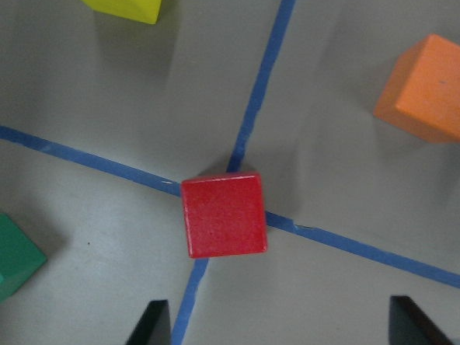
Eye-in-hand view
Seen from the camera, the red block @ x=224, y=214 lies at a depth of 0.22 metres.
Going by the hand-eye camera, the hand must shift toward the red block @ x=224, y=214 up.
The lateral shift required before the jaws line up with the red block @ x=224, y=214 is 0.03 metres left.
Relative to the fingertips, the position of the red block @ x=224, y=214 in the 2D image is higher.
